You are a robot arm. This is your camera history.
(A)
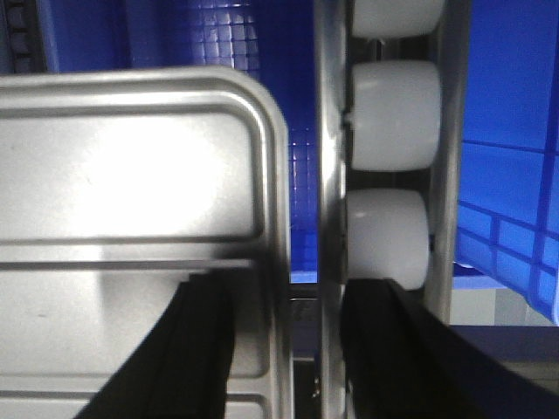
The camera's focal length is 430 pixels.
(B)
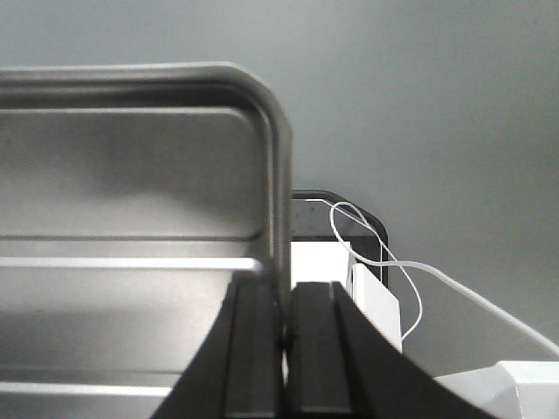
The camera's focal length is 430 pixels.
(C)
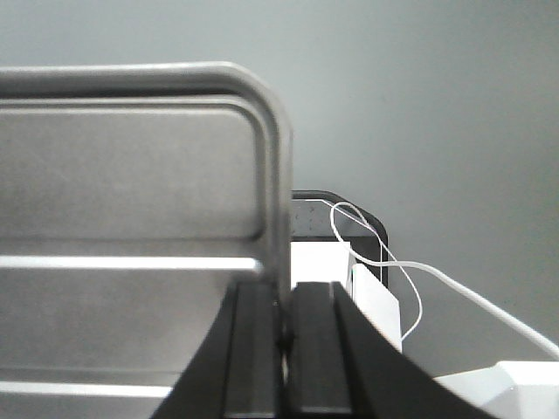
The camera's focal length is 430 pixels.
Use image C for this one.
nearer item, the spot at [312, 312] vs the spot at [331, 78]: the spot at [312, 312]
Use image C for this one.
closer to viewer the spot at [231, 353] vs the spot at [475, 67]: the spot at [231, 353]
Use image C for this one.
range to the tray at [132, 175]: 11.6 centimetres
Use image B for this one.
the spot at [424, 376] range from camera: 7.7 centimetres
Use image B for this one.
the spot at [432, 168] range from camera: 100.6 centimetres
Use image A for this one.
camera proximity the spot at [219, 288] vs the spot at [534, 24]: the spot at [219, 288]
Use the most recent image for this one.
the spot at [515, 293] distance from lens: 117.7 centimetres
